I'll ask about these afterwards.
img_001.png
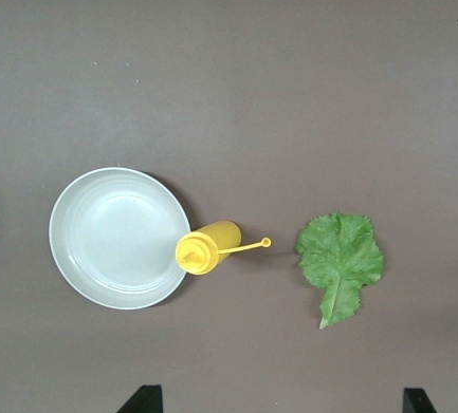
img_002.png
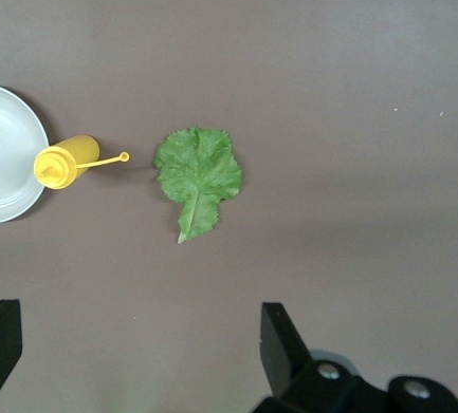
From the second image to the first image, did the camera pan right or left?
left

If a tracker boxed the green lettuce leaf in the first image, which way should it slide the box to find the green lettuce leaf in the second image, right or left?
left

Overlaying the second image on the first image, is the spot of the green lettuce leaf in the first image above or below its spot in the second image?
below

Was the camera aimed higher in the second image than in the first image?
no

